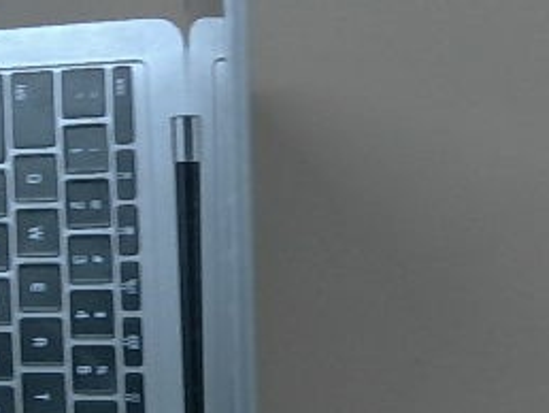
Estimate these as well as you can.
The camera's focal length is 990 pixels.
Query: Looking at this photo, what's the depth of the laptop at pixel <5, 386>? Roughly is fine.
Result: 35 centimeters
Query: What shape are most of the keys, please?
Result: Square with rounded corners
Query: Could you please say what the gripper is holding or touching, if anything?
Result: No gripper is visible
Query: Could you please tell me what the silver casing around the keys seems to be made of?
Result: Metal, probably aluminium
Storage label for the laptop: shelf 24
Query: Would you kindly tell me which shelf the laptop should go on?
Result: The laptop should go on shelf 24.
